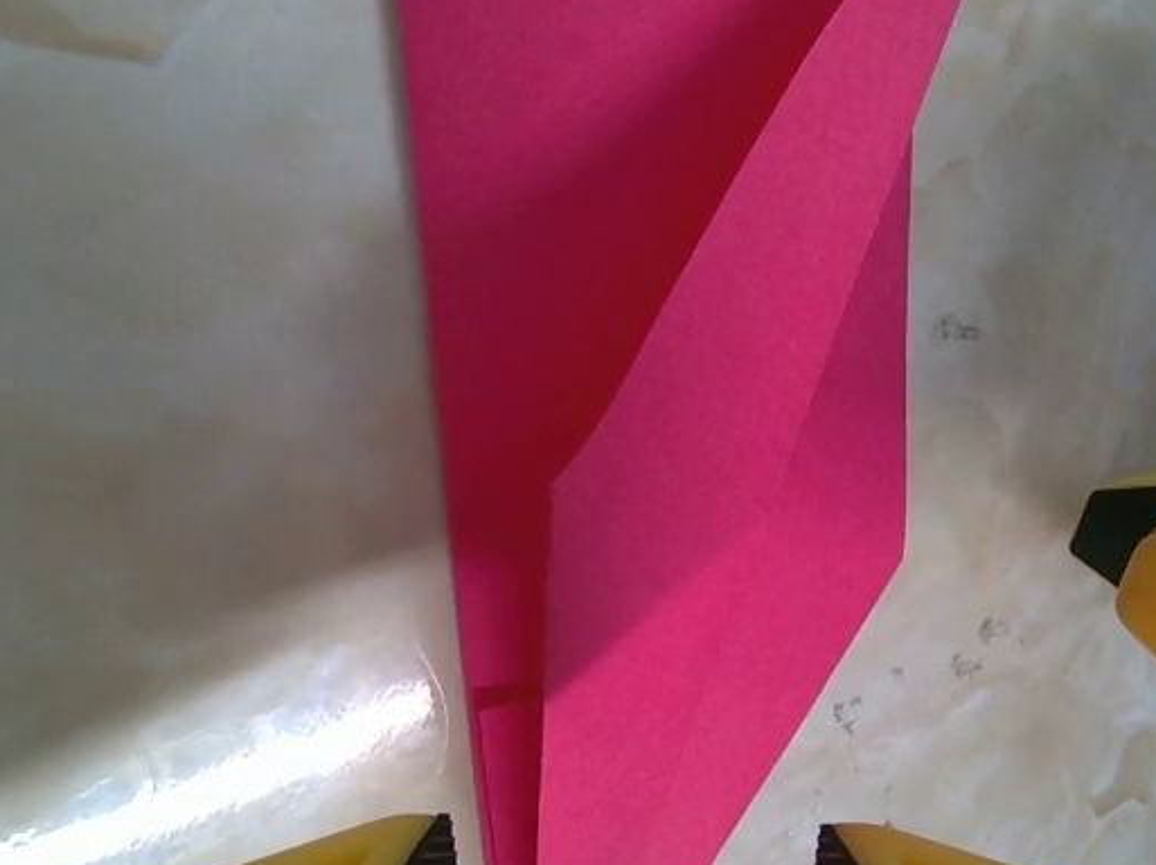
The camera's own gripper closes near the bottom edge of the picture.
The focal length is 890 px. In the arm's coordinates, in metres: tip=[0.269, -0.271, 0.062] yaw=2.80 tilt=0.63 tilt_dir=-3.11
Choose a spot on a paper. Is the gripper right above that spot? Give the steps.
Paper: pixel (656, 176)
Where the gripper would land: (456, 705)
Gap right in the picture ≈ 0.032 m
Gap up in the picture ≈ 0.076 m
Picture right, in the arm's axes = (cos(yaw), sin(yaw)) = (cos(2.80), sin(2.80)) = (-0.942, 0.335)
Picture up, in the arm's axes = (-sin(yaw), cos(yaw)) = (-0.335, -0.942)
Move = gap right · picture right + gap up · picture up = 0.032 · (-0.942, 0.335) + 0.076 · (-0.335, -0.942) = (-0.056, -0.061) m
New position = tip + move = (0.269, -0.271) + (-0.056, -0.061) = (0.213, -0.332) m
Distance to move = √((-0.056)² + (-0.061)²) = 0.083 m
Lined up (within 0.02 m)? 0.083 ≥ 0.02, so no
